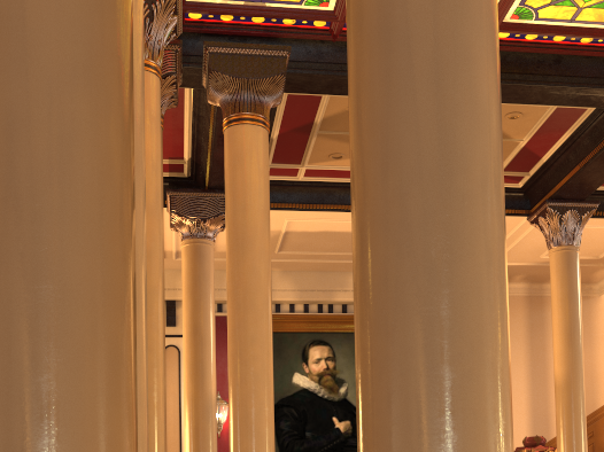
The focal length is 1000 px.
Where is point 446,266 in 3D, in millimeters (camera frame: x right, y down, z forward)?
(302, 83, 2131)

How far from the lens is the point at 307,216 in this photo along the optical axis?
13.5 metres

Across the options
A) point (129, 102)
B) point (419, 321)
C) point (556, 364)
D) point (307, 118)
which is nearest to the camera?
point (419, 321)

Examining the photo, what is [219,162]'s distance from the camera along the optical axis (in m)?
10.6

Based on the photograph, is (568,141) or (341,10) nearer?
(341,10)

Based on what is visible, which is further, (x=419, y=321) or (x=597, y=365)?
(x=597, y=365)

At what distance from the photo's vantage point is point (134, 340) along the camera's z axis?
2163 millimetres

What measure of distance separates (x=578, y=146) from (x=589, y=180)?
525 mm

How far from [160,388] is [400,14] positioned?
192 inches

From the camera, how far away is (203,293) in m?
11.1

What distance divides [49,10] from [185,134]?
8527 mm

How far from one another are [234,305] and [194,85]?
82.0 inches

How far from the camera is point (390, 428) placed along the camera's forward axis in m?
2.06

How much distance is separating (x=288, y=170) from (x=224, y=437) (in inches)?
217

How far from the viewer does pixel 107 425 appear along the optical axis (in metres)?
2.00

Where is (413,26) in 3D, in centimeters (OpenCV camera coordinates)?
(24, -41, 230)

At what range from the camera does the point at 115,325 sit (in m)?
2.08

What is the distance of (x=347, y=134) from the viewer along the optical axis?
10.8 m

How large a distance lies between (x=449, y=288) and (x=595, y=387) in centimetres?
1553

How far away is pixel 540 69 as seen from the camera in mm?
9003

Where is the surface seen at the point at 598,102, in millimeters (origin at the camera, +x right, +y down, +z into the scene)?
(2652, -1091, 9343)

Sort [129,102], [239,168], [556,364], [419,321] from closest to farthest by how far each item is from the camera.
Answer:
[419,321]
[129,102]
[239,168]
[556,364]

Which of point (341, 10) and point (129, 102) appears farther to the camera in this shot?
point (341, 10)
